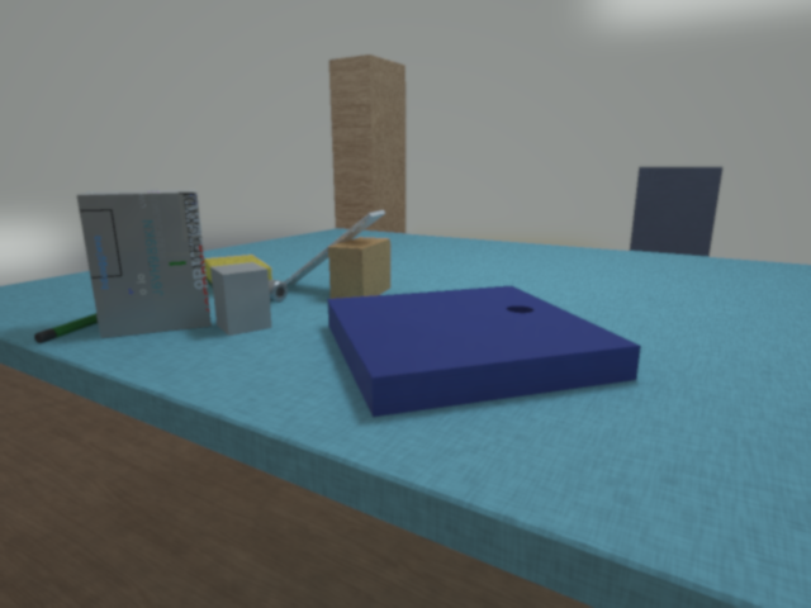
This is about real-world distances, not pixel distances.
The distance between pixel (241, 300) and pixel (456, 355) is 229 mm.
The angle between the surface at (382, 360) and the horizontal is 0 degrees.
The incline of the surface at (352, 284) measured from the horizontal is 90 degrees.
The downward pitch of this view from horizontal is 15 degrees.
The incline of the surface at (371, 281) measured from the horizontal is 90 degrees.
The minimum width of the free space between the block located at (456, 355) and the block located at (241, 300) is 55 mm.
